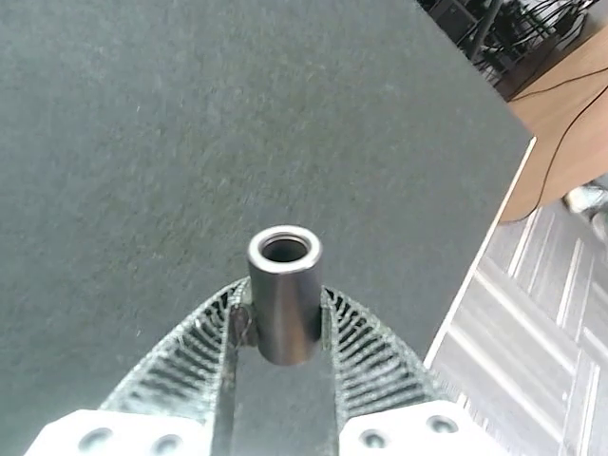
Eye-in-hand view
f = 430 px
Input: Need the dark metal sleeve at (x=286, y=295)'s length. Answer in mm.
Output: 40 millimetres.
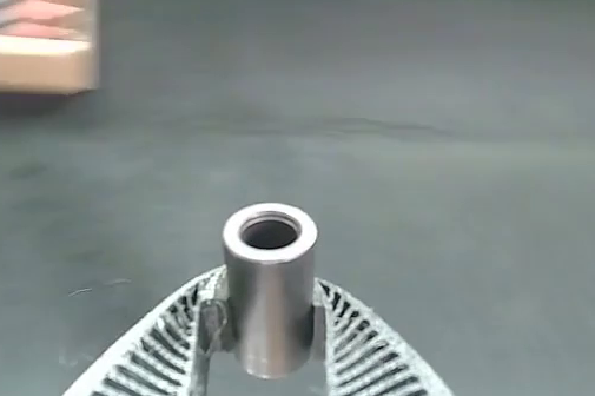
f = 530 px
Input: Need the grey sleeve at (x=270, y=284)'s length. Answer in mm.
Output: 41 millimetres.
